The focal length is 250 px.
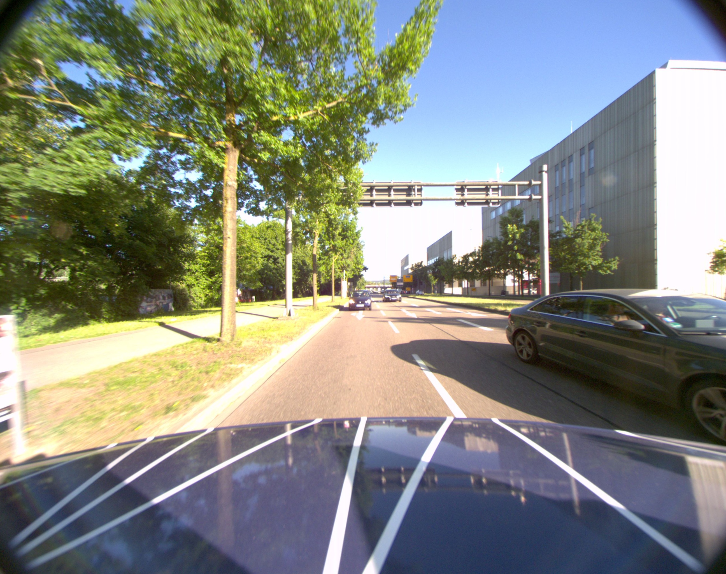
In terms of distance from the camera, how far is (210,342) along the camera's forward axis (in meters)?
7.37

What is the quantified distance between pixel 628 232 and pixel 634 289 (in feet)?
21.1

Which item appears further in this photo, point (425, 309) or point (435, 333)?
point (425, 309)

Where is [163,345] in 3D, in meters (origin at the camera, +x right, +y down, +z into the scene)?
(-5.65, 1.57, 7.18)

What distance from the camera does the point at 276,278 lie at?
114 feet

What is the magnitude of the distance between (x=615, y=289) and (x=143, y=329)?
43083mm

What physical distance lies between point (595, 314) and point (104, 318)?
18909 millimetres

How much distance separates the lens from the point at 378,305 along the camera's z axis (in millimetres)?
23379

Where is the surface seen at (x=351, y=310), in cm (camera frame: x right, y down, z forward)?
(-89, 150, 1843)

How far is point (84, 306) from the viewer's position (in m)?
12.0

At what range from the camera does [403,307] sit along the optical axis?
21109mm

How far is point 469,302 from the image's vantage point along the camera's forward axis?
2187cm

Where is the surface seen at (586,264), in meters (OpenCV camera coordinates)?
(22.15, -2.47, 25.37)

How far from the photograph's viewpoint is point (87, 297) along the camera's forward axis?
12146 millimetres

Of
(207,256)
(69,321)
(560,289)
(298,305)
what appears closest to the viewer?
(69,321)

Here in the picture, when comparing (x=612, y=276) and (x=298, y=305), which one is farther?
(x=612, y=276)

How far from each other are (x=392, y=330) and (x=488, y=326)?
4.44 metres

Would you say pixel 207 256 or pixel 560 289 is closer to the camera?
pixel 207 256

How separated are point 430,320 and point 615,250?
3225cm

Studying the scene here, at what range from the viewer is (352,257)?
3826 centimetres

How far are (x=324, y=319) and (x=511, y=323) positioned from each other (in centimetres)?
909

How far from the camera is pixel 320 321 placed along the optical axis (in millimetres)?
12021

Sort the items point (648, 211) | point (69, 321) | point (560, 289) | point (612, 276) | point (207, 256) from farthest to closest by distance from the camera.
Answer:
point (560, 289), point (612, 276), point (648, 211), point (207, 256), point (69, 321)
